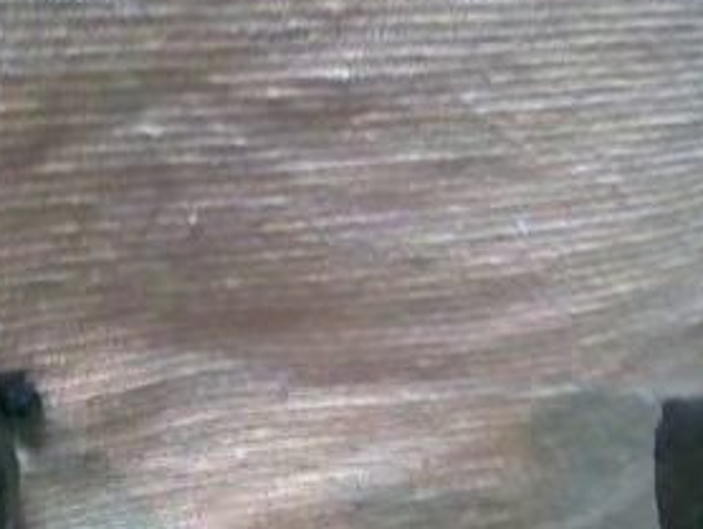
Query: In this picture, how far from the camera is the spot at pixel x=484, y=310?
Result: roughly 128 millimetres
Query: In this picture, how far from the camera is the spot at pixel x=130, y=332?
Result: roughly 102 millimetres
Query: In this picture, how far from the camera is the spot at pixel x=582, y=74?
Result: roughly 117 millimetres
